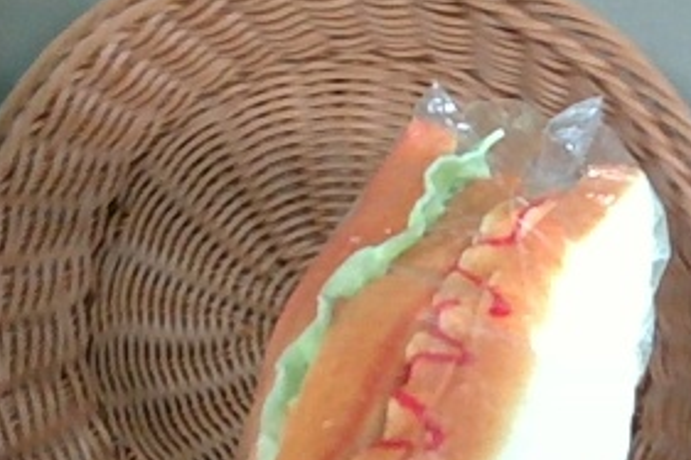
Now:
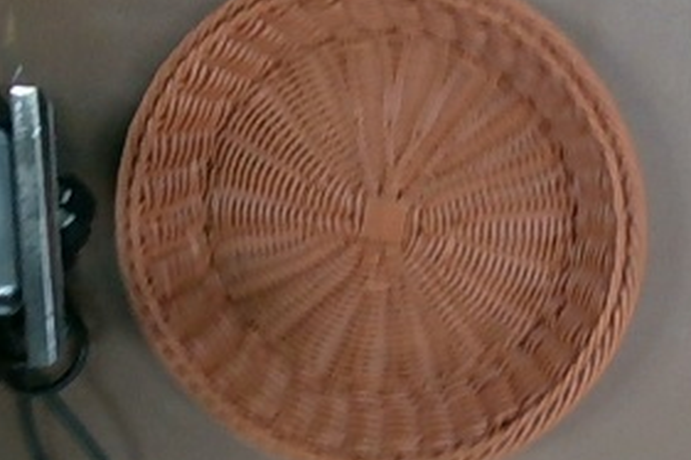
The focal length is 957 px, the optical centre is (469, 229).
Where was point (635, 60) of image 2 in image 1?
out of view
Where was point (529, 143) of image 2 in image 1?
hidden
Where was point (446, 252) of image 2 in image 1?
hidden
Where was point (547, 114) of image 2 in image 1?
hidden
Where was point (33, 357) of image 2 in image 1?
out of view
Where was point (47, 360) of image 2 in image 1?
out of view
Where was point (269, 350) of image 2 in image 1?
out of view
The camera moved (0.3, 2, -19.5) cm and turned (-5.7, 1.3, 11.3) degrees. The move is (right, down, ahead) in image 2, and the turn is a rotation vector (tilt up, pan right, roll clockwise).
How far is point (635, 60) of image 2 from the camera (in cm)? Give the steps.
Match in image 1: out of view, so can't triangulate
Estimated depth ~ 54.8 cm
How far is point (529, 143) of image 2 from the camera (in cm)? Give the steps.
Match in image 1: hidden, so can't triangulate
Estimated depth ~ 54.3 cm
